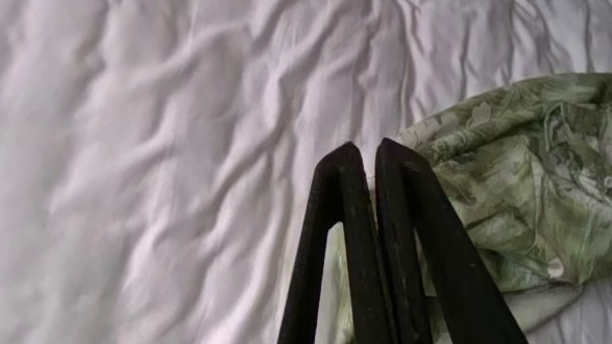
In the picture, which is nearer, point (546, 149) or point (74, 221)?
point (74, 221)

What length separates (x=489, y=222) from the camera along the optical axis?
2.022 feet

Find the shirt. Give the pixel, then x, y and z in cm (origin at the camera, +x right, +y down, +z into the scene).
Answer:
[581, 176], at (27.7, 0.5, 67.1)

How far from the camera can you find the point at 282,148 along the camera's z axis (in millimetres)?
609

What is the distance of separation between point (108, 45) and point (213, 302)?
23.2 centimetres

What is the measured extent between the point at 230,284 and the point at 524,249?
29.0cm

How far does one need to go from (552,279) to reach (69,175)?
45.9 cm

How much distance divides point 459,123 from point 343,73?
0.127 metres

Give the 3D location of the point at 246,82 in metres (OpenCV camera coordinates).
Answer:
(-0.054, -0.081, 0.614)

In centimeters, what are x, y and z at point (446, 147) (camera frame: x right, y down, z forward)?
(13.2, -2.3, 63.3)

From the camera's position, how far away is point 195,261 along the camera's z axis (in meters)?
0.542

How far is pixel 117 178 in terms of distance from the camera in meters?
0.535

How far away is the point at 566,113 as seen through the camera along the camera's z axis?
2.386ft

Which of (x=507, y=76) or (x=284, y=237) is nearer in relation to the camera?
(x=284, y=237)

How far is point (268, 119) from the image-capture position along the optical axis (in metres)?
0.612

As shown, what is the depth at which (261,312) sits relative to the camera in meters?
0.550

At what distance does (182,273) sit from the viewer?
535mm

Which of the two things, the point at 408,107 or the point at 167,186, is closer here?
the point at 167,186
